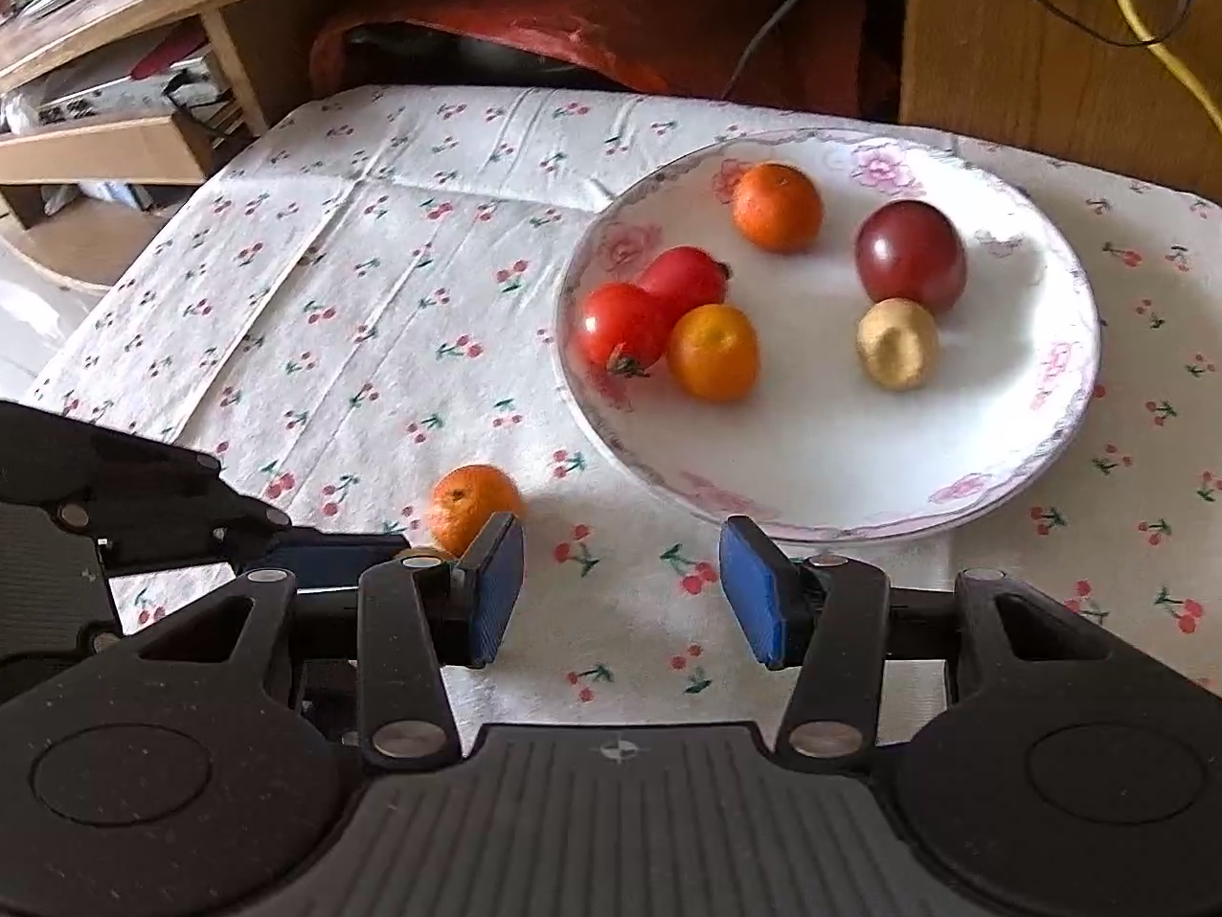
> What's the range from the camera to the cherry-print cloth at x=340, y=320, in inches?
Approximately 11.8in.
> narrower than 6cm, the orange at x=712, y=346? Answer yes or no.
Yes.
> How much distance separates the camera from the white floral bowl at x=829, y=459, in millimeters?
Depth: 215mm.
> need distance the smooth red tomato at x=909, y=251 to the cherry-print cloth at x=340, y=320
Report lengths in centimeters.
My estimate is 23.5cm.
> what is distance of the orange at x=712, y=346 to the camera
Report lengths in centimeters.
The depth is 21.5cm.
